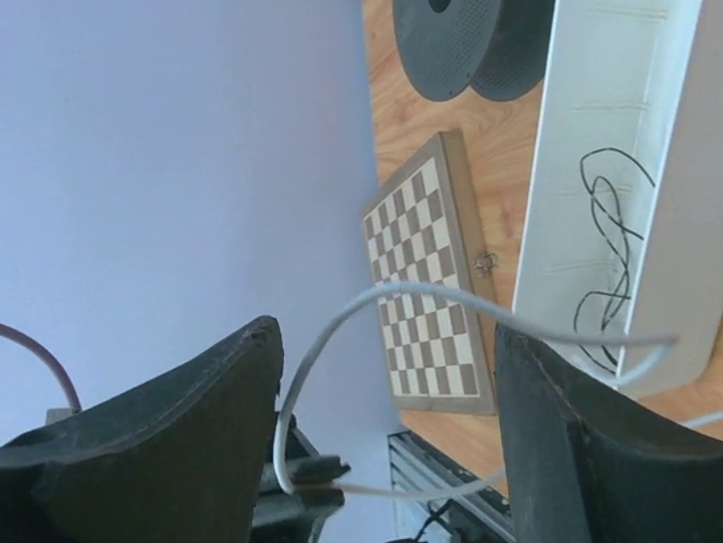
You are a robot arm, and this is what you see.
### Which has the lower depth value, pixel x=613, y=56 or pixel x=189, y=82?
Pixel x=613, y=56

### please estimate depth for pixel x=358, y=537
34.8 in

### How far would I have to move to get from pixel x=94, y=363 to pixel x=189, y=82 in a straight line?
15.1 in

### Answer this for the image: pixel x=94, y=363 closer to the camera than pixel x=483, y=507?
No

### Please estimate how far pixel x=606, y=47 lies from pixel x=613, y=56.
0.3 in

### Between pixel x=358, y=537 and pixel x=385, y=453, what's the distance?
5.2 in

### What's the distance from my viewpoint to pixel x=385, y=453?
35.2 in

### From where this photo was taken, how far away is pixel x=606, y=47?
12.8 in

